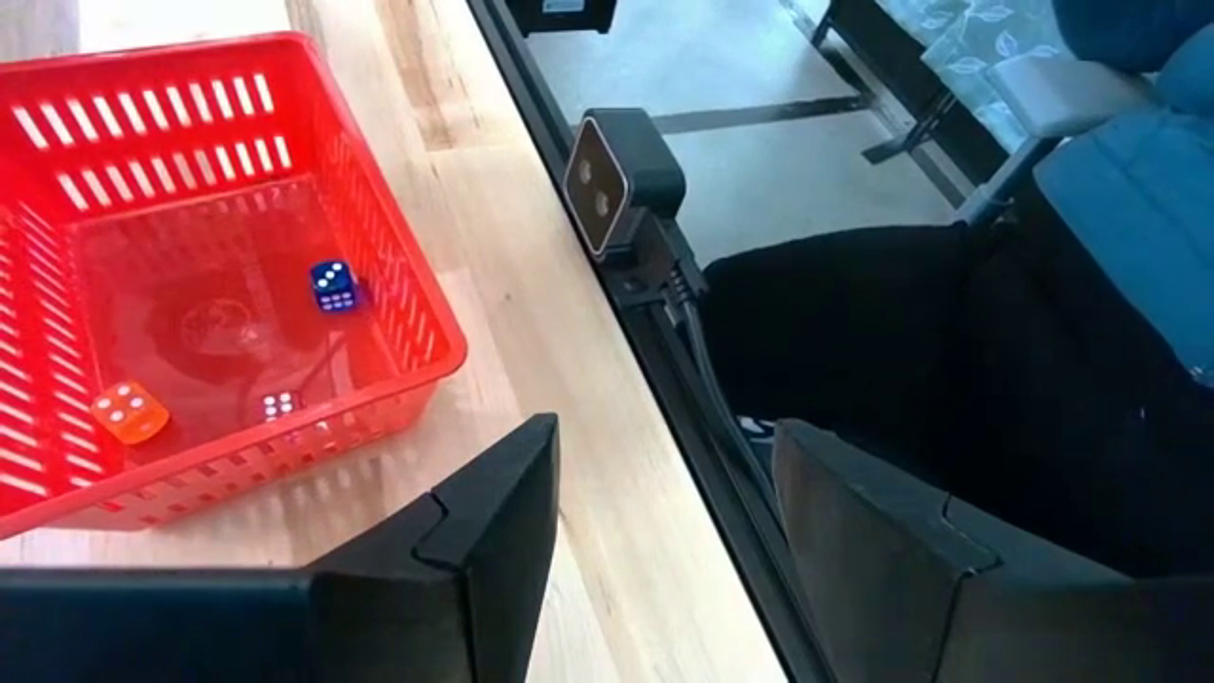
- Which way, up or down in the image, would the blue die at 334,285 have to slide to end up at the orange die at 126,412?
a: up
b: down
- b
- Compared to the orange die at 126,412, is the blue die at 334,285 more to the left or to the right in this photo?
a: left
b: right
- b
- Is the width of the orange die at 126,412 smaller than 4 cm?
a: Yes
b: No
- a
